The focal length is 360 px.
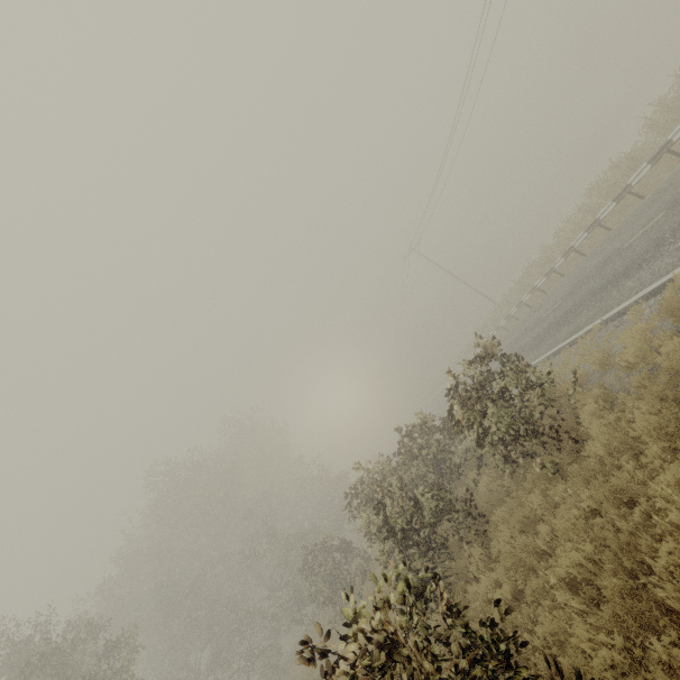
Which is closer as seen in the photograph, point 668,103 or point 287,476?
point 668,103

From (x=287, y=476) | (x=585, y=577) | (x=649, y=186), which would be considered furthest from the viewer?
(x=287, y=476)

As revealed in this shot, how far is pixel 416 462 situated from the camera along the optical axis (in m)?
12.5

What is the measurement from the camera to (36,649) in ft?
42.2

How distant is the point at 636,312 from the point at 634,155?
40.4 feet

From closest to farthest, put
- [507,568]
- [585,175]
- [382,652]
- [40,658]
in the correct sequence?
[382,652]
[507,568]
[40,658]
[585,175]

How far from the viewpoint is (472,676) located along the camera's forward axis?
118 inches

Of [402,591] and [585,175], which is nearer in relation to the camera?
[402,591]

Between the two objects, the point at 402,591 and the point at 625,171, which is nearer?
the point at 402,591

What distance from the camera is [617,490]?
5.46m

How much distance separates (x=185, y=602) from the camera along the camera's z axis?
23.4 m

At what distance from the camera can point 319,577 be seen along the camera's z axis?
18.4m

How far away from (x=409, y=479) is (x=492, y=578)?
522cm

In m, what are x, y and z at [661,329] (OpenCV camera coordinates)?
(6.01, -0.20, 6.66)

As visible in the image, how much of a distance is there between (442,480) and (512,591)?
5.55 metres

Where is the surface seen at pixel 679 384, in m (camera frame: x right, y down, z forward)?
(5.53, 0.72, 5.81)

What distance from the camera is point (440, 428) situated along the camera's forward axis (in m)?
13.2

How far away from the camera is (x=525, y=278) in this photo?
25757mm

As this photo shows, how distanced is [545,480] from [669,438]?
3368mm

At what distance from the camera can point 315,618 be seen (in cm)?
2573
